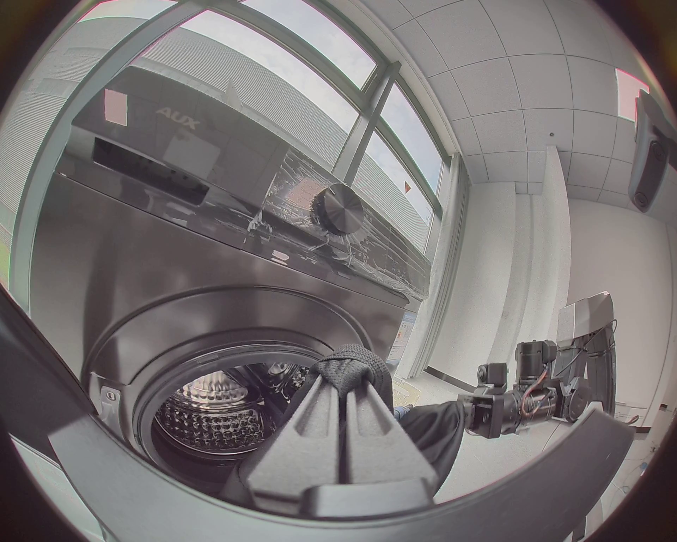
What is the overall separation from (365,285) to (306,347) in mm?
114

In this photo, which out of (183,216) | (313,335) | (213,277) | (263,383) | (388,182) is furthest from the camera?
(388,182)

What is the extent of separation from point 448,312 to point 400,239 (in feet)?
7.63

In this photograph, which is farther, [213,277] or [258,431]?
[258,431]

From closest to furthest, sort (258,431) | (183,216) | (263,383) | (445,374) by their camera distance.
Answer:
1. (183,216)
2. (258,431)
3. (263,383)
4. (445,374)

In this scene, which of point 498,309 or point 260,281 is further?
point 498,309

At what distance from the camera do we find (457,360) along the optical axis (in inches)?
72.75

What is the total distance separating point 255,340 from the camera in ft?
0.58

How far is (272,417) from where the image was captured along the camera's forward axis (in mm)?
413

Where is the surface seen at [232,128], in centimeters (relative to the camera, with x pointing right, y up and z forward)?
(-9.3, 12.4, 12.1)

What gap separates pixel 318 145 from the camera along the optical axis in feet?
3.34

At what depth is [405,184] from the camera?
1.58m

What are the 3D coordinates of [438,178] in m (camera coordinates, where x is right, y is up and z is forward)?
(1.308, 1.203, 2.037)

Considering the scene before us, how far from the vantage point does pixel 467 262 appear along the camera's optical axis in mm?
2102

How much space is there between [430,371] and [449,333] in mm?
548

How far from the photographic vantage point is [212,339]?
15.0 centimetres

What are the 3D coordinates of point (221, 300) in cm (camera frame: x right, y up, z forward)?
(-10.7, -2.7, 14.9)

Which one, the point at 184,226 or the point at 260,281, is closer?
the point at 184,226

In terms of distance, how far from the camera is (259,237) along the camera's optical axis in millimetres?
154

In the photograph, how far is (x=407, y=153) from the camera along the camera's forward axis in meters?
1.45

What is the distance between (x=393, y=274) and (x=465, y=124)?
2.44 m

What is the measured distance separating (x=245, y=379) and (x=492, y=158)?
3125mm

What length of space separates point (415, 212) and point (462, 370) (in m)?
1.94
